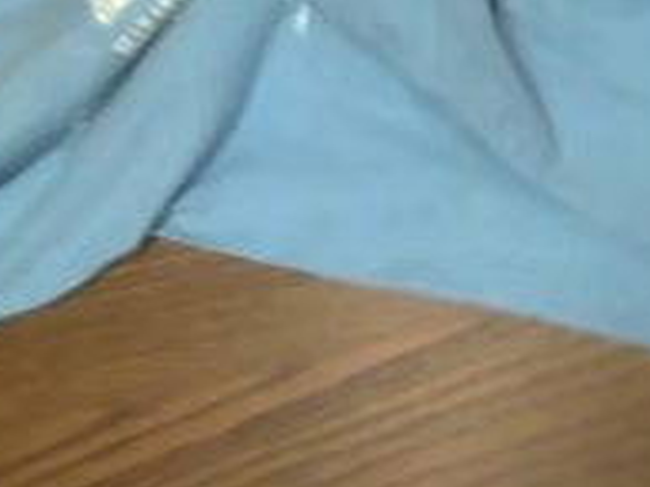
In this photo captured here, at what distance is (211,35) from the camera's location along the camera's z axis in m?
0.432

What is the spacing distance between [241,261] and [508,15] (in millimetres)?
149

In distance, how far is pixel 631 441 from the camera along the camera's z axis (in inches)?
16.47

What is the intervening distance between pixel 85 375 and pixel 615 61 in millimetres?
256

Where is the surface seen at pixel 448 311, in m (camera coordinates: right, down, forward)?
(0.049, 0.027, 0.435)

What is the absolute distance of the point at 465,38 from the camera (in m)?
0.425

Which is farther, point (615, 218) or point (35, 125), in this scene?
point (35, 125)

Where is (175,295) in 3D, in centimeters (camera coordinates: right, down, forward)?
(-6.4, 2.1, 46.1)

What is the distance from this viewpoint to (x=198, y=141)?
442 mm

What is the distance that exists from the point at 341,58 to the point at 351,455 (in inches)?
6.37

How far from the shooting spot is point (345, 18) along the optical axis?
431 millimetres

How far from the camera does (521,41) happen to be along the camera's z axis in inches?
16.90

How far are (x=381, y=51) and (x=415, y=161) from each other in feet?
0.152

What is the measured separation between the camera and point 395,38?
0.430m

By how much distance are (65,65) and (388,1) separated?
0.445ft

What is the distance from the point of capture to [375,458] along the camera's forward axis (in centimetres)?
44.0

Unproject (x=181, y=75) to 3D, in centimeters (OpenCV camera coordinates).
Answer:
(-5.8, -6.8, 43.3)

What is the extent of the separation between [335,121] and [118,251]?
106mm

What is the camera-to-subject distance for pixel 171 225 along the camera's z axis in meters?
0.460
